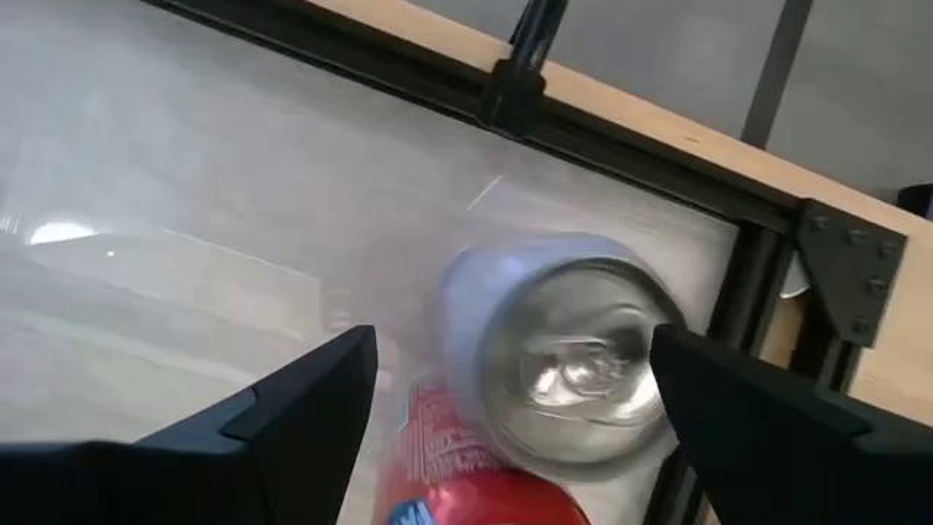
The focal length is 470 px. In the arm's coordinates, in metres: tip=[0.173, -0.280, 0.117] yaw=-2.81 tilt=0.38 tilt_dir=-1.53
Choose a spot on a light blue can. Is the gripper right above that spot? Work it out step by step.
Light blue can: pixel (561, 343)
Where the gripper would land: (512, 339)
Offset right in the image ≈ 0.013 m
Offset up in the image ≈ 0.000 m
Image right, in the arm's axes = (cos(yaw), sin(yaw)) = (cos(-2.81), sin(-2.81)) = (-0.946, -0.326)
Image up, in the arm's axes = (-sin(yaw), cos(yaw)) = (0.326, -0.946)
Move = offset right × image right + offset up × image up = 0.013 × (-0.946, -0.326) + 0.000 × (0.326, -0.946) = (-0.012, -0.004) m
Target = tip + move = (0.173, -0.280) + (-0.012, -0.004) = (0.161, -0.284) m
Distance to move = √((-0.012)² + (-0.004)²) = 0.013 m
Lined up (within 0.02 m)? 0.013 < 0.02, so yes
